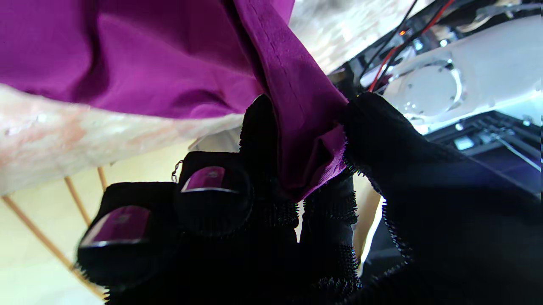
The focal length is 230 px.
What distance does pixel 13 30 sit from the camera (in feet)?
0.499

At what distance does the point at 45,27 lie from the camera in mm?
163

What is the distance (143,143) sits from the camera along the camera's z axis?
1.732 ft

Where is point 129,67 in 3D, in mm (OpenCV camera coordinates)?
(-146, -93, 244)

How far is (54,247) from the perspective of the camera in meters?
0.450

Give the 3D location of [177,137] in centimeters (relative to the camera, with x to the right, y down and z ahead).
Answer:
(-23.9, -4.9, 61.9)

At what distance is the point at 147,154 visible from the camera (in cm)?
63.1

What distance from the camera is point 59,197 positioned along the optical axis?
479mm

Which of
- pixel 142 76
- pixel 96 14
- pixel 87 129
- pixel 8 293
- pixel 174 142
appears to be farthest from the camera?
pixel 174 142

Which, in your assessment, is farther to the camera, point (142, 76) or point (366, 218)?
point (366, 218)

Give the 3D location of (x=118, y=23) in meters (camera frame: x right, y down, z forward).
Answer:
(-0.122, -0.108, 0.188)

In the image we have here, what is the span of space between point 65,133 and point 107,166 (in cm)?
26.3

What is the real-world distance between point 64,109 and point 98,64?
3.84 inches

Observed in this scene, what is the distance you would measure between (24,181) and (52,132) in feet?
0.621

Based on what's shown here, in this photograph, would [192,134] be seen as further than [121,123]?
Yes

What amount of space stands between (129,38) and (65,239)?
1.544 ft

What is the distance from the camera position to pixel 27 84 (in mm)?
192

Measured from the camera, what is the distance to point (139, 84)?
0.921ft

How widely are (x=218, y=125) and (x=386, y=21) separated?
52.4 centimetres

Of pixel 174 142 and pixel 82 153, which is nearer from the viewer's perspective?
pixel 82 153

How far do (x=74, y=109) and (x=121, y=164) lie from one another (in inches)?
13.31

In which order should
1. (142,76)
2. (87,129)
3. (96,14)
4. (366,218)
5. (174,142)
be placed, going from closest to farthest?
(96,14) < (142,76) < (87,129) < (174,142) < (366,218)

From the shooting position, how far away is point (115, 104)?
29.0 cm
